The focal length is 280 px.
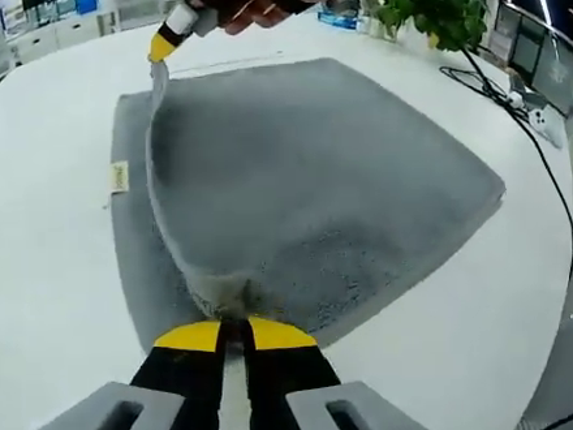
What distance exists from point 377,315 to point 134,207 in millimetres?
176

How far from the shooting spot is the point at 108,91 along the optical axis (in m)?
0.311

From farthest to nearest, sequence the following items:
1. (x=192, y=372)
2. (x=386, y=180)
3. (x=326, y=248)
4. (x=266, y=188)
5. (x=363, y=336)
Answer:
(x=386, y=180)
(x=266, y=188)
(x=326, y=248)
(x=363, y=336)
(x=192, y=372)

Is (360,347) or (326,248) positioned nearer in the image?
(360,347)

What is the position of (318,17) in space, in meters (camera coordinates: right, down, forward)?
(0.153, -0.763, 0.881)

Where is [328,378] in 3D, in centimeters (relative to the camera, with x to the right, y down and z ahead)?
(1.4, 4.9, 7.2)

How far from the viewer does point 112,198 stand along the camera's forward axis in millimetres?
179

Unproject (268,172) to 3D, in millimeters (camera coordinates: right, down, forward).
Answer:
(-14, -33, 217)

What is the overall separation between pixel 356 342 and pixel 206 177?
156 millimetres

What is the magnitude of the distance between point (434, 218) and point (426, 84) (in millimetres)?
422

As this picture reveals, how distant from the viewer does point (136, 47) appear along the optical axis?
486 mm

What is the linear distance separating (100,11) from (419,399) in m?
3.329

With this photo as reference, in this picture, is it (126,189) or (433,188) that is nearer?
(126,189)

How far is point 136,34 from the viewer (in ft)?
1.986

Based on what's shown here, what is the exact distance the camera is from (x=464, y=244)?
0.192m

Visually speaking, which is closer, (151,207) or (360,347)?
(360,347)

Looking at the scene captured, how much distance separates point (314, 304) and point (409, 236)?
0.302 feet

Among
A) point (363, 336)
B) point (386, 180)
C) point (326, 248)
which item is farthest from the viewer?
point (386, 180)

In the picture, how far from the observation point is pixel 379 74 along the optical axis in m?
0.456

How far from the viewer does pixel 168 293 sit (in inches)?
5.49

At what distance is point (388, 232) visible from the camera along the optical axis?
189 millimetres

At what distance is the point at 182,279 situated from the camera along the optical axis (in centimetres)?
14.6

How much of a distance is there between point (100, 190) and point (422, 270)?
0.810 ft
